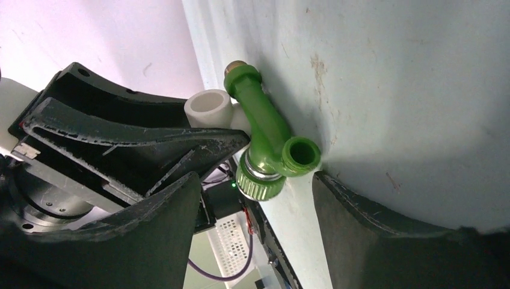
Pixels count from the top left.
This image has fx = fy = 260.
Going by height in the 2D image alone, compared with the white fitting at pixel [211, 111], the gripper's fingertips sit lower.
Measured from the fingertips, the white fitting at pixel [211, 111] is 5.7cm away.
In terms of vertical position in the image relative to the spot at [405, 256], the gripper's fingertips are further up.
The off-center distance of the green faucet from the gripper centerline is 1.4cm right.
